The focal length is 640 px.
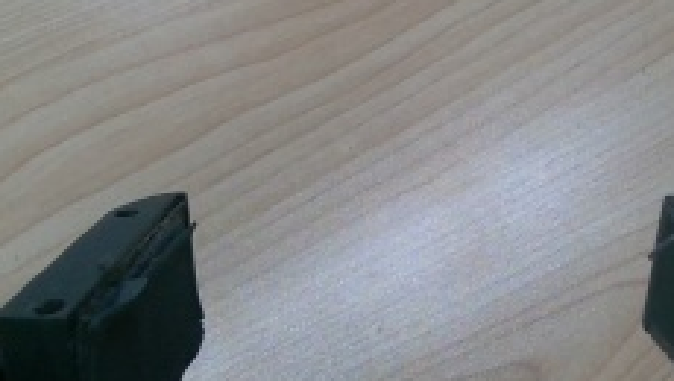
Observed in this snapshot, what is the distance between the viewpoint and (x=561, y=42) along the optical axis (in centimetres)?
20.0

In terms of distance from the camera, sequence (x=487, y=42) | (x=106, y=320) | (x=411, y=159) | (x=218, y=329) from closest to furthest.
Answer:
(x=106, y=320), (x=218, y=329), (x=411, y=159), (x=487, y=42)

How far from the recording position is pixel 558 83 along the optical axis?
0.628ft

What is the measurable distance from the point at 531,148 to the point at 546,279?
1.60 inches

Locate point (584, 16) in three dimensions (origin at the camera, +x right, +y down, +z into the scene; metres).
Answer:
(0.081, -0.057, 0.206)

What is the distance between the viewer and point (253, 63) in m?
0.192

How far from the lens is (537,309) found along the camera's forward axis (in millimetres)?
154

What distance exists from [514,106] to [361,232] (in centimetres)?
6.2

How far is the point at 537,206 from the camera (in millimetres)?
169

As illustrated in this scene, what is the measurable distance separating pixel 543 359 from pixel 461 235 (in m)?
0.037

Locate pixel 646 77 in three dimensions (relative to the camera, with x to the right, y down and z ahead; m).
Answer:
(0.096, -0.035, 0.193)

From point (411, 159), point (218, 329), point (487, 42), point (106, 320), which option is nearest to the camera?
point (106, 320)

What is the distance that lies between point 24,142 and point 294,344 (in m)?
0.091

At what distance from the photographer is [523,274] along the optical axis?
0.521 ft

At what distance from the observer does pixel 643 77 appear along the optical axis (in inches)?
7.61

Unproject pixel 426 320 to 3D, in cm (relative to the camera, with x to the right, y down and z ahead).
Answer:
(2.2, 3.2, 15.2)

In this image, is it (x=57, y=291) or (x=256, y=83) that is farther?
(x=256, y=83)

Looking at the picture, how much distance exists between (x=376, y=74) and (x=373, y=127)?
1.9 centimetres

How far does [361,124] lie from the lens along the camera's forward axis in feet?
0.596

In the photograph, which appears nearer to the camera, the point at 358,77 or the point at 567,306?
the point at 567,306

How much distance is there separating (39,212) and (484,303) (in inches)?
4.49

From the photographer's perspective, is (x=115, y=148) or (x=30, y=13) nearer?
(x=115, y=148)

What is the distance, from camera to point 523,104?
0.613ft
